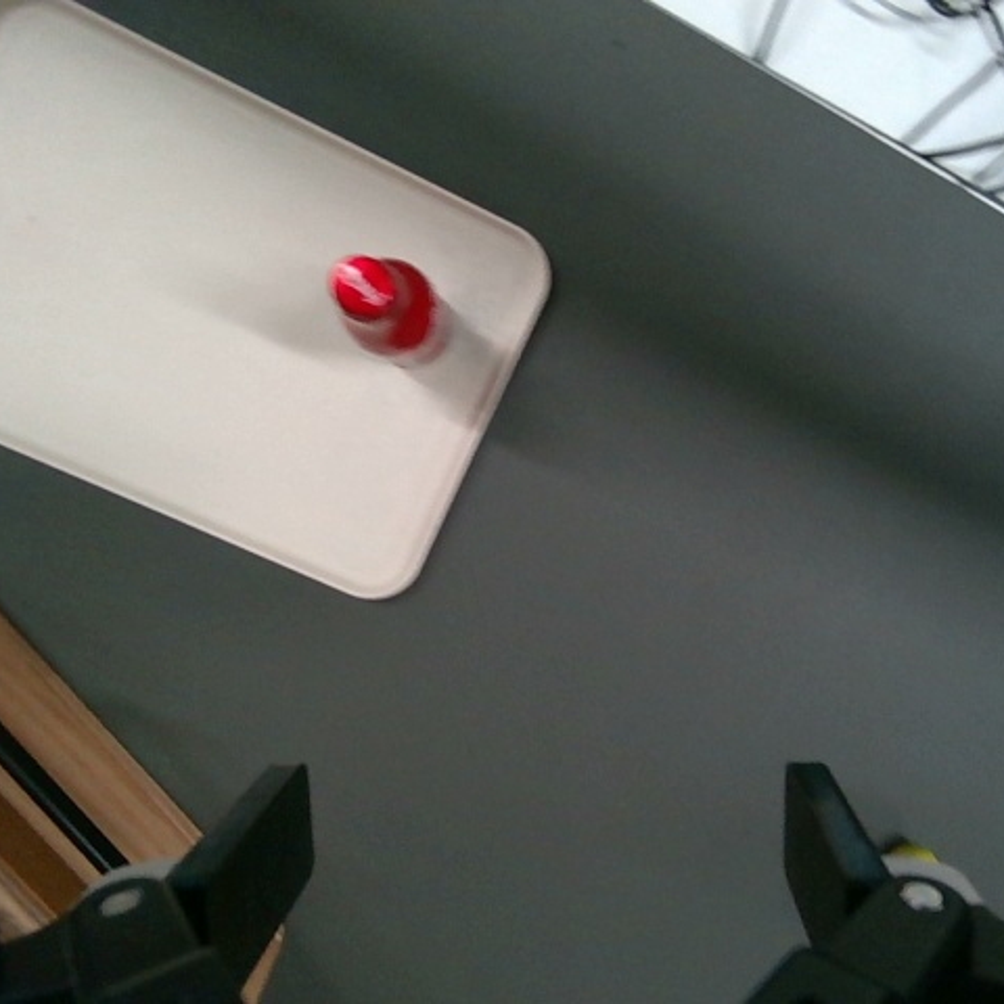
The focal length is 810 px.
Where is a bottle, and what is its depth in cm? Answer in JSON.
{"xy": [396, 314], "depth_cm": 42.4}
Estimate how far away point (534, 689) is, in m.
0.571
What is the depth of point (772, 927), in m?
0.613
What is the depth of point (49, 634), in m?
0.531
